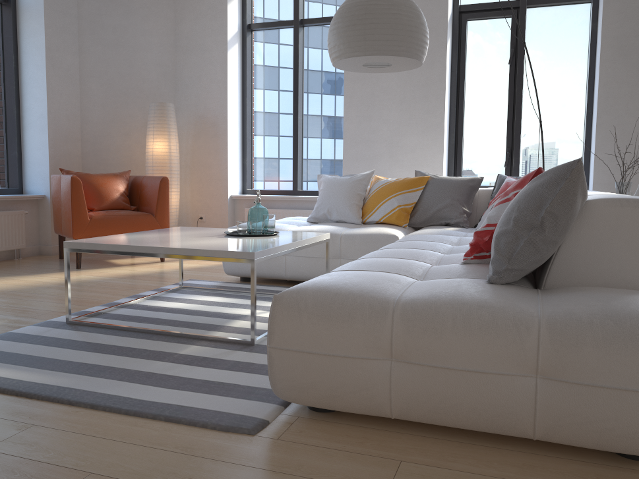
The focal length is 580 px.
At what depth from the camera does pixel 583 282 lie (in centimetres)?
204

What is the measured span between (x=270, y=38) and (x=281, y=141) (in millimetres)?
1156

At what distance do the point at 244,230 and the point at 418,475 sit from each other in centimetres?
207

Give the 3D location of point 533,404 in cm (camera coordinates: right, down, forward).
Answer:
(60, 46, 164)

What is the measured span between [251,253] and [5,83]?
4425 mm

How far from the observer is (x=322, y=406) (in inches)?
73.9

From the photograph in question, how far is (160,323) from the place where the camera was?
10.1ft

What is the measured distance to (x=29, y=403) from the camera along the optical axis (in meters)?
2.00

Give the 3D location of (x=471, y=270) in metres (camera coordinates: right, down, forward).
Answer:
(0.59, 0.12, 2.26)

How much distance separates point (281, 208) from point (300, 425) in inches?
181

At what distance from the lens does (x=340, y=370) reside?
5.95 feet

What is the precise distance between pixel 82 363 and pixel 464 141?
4.56 m

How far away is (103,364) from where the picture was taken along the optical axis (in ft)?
7.83

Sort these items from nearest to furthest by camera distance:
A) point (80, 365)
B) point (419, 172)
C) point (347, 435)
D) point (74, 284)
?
point (347, 435) < point (80, 365) < point (74, 284) < point (419, 172)

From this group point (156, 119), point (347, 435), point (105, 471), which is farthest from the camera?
point (156, 119)

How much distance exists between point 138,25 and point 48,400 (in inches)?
204

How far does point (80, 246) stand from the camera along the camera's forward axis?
297cm

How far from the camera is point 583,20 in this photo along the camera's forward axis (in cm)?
548

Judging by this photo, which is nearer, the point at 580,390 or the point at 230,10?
the point at 580,390

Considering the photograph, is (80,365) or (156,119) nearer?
(80,365)

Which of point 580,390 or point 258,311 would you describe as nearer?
point 580,390

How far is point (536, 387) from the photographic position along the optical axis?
164cm

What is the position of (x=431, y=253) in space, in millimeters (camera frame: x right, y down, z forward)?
(539, 66, 2819)
